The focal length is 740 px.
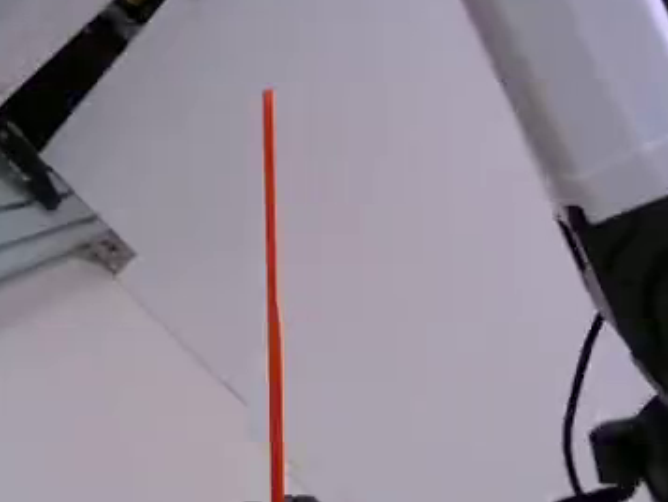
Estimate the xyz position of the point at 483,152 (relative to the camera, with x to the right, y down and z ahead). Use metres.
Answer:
(0.150, -0.099, 0.759)

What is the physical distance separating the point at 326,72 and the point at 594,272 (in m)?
0.549

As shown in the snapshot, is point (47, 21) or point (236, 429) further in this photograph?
point (236, 429)

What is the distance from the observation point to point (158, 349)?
2.527 ft

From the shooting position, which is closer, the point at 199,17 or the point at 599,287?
the point at 599,287

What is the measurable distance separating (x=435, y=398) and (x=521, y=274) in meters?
0.163

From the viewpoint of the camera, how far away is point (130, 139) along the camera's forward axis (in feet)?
2.602

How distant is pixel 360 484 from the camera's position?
833 millimetres

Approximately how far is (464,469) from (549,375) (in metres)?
0.140

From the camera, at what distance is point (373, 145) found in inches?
30.25

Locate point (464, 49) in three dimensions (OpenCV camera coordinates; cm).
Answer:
(12.8, -19.9, 74.4)

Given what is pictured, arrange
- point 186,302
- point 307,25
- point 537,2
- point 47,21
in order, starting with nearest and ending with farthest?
point 537,2, point 47,21, point 307,25, point 186,302

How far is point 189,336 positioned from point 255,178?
19.4cm

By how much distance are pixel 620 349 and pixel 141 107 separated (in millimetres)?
567

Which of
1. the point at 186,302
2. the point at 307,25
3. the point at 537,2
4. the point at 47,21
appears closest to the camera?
the point at 537,2

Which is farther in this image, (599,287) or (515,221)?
(515,221)

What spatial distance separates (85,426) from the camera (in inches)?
23.02

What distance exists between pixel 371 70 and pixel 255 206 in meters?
0.186

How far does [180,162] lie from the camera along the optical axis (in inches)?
31.16

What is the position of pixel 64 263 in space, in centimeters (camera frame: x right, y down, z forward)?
(-28.3, 1.3, 75.1)

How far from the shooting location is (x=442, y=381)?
2.636ft

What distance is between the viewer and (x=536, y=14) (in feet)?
0.794

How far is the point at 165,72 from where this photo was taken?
2.552 ft
